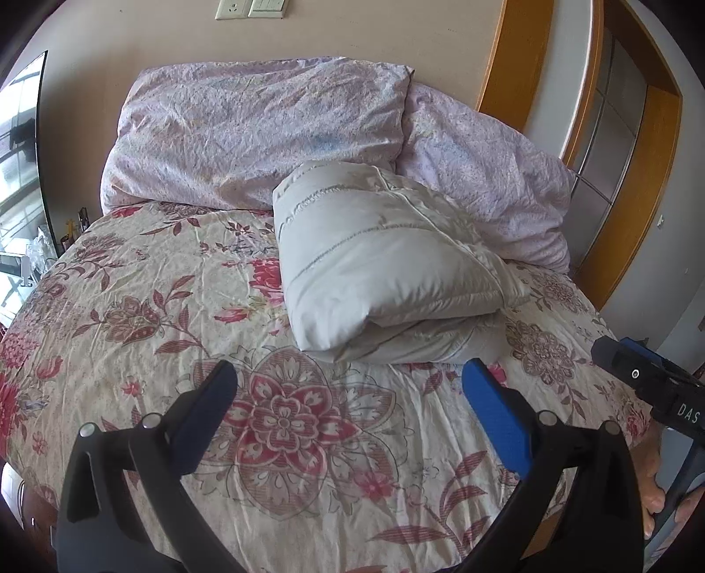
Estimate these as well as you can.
[request] Camera-to-floral bedspread at (176,309) range? Answer in a sentence.
[reply] The camera is separated from the floral bedspread at (176,309) by 25.5 cm.
[request] Camera-to-pixel (295,463) range? Answer in a sentence.
[reply] The camera is separated from pixel (295,463) by 17.0 cm.
[request] Camera-to-pale grey puffy jacket at (384,269) range? Answer in a sentence.
[reply] The camera is separated from the pale grey puffy jacket at (384,269) by 21.6 cm.
[request] Camera-to-pixel (240,392) range? Answer in a sentence.
[reply] The camera is separated from pixel (240,392) by 20.8 cm.
[request] Camera-to-pixel (283,372) range? Answer in a sentence.
[reply] The camera is separated from pixel (283,372) by 23.4 cm.
[request] Camera-to-pixel (279,230) range? Answer in a sentence.
[reply] The camera is separated from pixel (279,230) by 30.4 cm.
